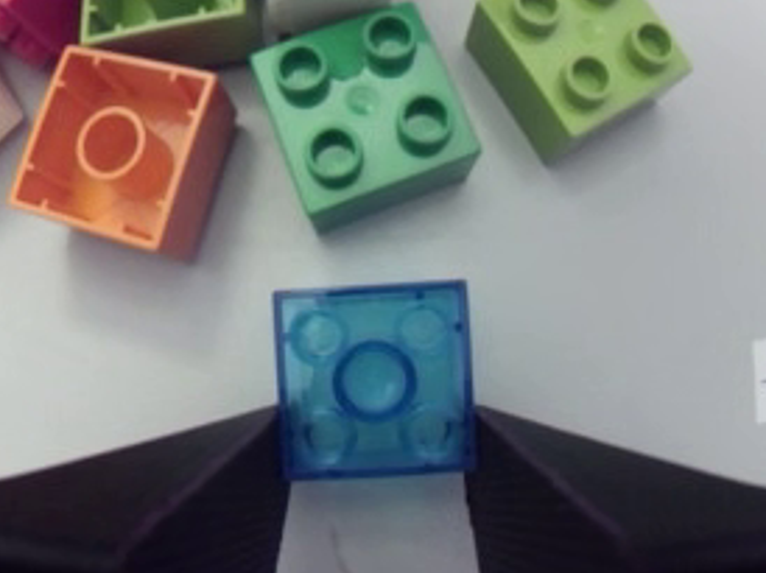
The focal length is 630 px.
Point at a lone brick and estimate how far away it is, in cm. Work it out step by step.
Pixel: (373, 378)
Edges: (276, 386), (472, 374)
Apparent size = sqrt((472 - 276)^2 + (386 - 374)^2) = 196 px
True size: about 3.1 cm
Distance = focal length * true size / apparent size = 630 * 3.1 / 196 = 10.0 cm
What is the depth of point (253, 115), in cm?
12.4
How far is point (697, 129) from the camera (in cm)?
12.5
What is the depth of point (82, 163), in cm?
10.0
